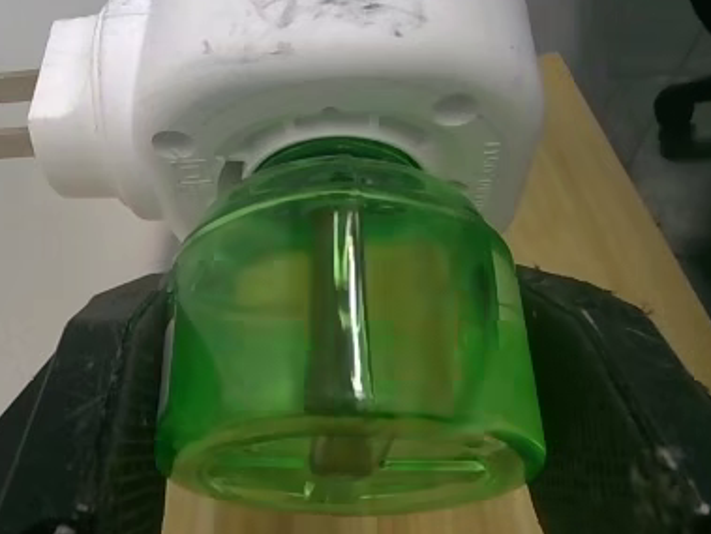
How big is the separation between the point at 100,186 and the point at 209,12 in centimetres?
3.2

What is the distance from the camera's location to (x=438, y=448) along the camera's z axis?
75 mm

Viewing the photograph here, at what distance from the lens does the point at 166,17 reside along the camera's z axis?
0.085 metres

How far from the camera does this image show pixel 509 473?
8.2 cm

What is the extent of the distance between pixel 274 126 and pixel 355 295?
2.7 centimetres

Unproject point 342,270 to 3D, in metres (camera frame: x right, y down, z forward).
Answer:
(-0.001, 0.000, 0.073)

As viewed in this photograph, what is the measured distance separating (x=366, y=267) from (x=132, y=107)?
0.037 m

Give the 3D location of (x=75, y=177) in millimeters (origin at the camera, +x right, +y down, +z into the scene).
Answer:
(-39, -12, 99)

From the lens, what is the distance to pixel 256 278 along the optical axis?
74mm

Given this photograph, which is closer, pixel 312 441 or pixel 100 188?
pixel 312 441

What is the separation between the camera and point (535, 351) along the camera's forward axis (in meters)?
0.086

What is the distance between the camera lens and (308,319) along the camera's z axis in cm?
7.1

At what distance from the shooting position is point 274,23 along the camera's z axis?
0.081 meters

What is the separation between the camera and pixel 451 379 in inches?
2.82

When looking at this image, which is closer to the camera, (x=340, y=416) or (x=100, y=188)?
(x=340, y=416)

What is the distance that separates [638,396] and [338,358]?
0.088ft

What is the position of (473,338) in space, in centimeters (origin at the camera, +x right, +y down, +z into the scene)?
(1.1, 0.7, 7.5)

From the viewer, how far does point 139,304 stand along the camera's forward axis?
8.0cm

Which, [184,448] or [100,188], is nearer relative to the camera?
[184,448]
